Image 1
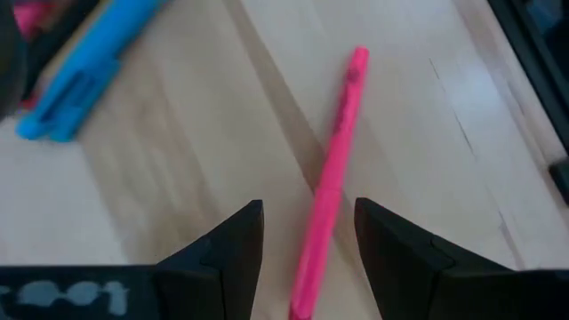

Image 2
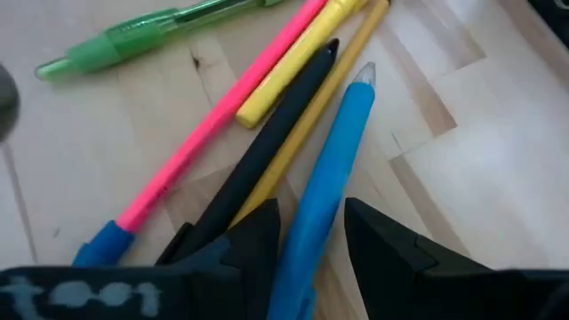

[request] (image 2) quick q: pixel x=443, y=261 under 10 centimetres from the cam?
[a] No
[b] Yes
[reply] [b]
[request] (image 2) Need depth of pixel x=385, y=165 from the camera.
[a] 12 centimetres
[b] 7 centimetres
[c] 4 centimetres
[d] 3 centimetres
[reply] [a]
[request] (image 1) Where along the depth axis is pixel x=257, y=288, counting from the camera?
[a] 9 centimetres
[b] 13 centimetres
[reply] [b]
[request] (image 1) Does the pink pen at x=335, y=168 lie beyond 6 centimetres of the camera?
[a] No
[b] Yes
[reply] [b]
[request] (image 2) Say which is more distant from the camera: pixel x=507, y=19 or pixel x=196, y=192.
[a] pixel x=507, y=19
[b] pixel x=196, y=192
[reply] [a]
